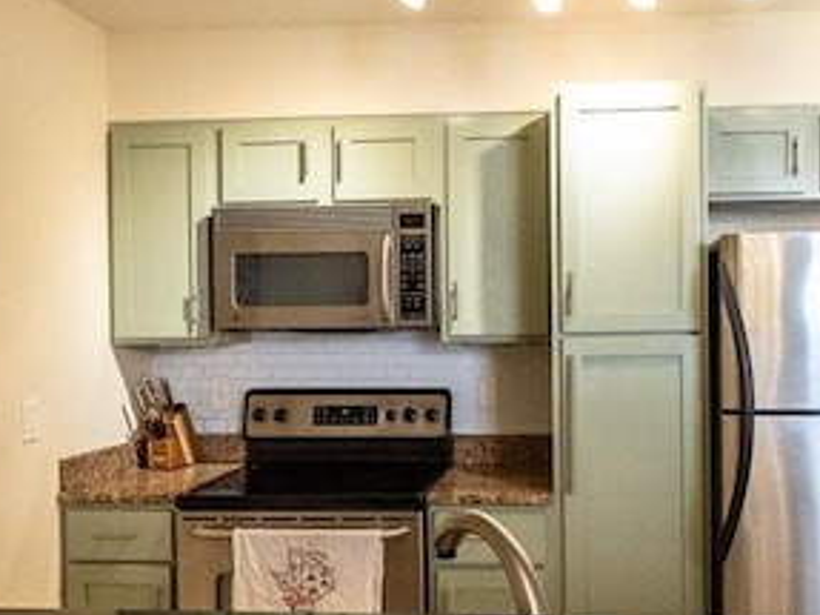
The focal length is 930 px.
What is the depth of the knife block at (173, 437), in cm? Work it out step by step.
Edges: (170, 405), (170, 470)
Actual span ~ 22.4 cm
Apparent span = 470 - 405 = 65 px
Depth = focal length * actual span / apparent span = 930 * 22.4 / 65 = 320.5 cm
